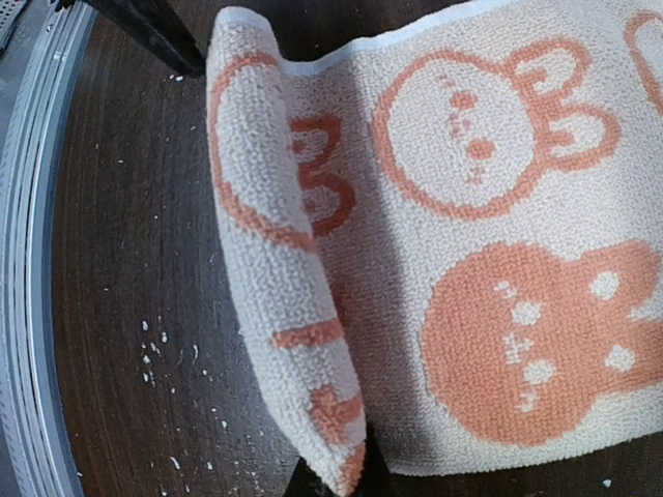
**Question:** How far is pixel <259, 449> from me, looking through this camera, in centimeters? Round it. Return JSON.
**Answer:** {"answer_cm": 11}

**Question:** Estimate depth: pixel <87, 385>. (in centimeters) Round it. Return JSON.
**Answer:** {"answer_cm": 15}

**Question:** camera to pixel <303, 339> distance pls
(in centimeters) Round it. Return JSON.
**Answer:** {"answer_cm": 7}

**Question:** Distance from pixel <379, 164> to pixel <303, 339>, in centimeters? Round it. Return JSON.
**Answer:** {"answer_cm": 5}

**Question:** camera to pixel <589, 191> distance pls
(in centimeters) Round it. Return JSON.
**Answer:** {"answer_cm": 7}

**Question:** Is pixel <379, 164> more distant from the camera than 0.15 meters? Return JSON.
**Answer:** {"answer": false}

